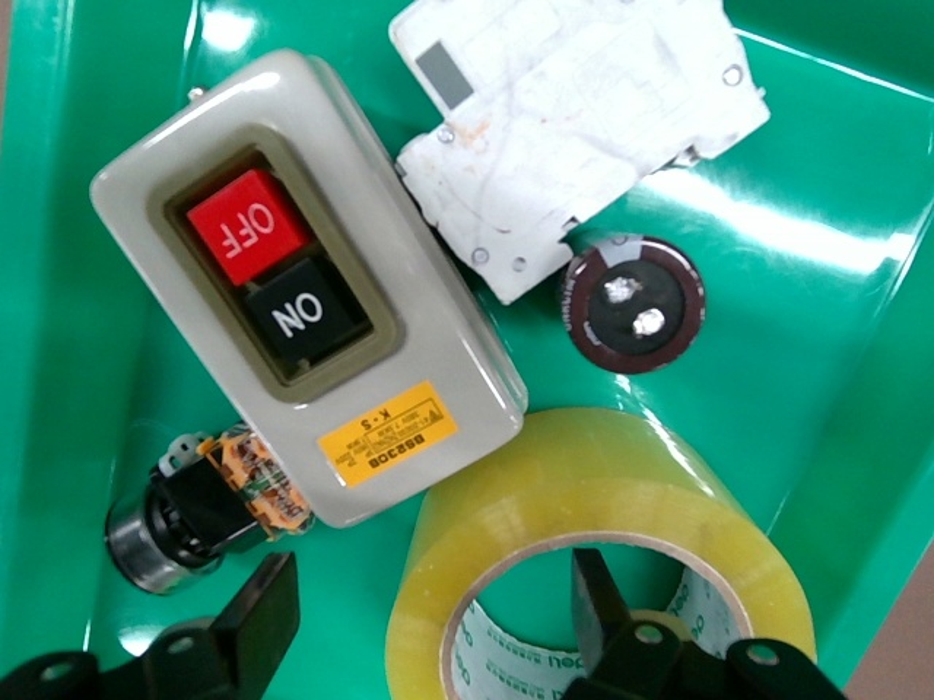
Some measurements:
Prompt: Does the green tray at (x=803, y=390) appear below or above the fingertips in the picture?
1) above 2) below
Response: 1

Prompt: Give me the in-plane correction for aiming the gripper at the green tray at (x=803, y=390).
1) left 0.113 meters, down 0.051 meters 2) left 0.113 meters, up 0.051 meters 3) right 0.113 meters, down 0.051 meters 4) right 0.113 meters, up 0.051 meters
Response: 4

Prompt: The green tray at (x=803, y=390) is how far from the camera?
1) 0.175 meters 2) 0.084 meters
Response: 1

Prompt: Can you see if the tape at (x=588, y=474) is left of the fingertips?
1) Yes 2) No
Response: 2

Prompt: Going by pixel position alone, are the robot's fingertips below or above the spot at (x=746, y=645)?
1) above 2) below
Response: 1

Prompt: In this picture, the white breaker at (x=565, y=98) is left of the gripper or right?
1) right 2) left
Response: 1

